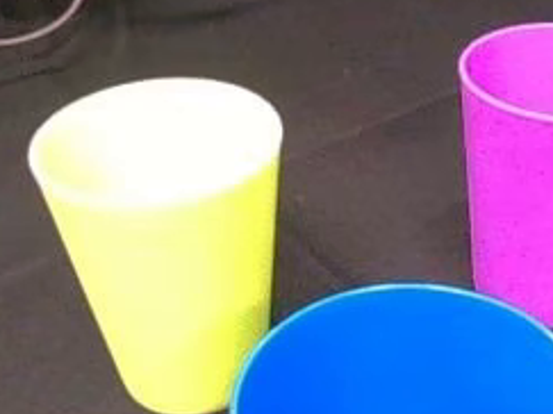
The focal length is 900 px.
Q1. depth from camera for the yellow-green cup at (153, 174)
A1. 25.5 cm.

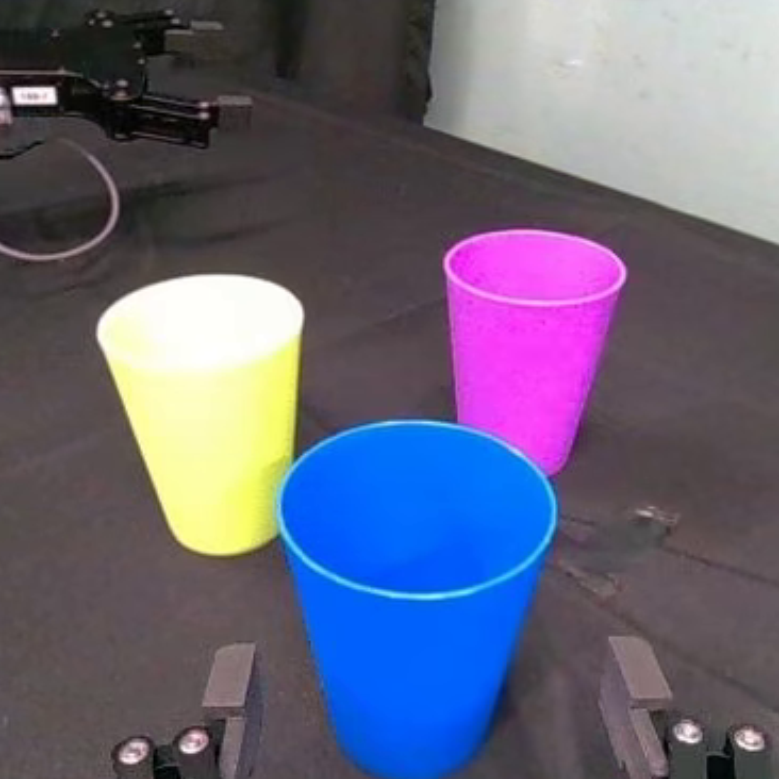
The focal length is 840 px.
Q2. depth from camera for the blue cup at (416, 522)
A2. 23.2 cm.

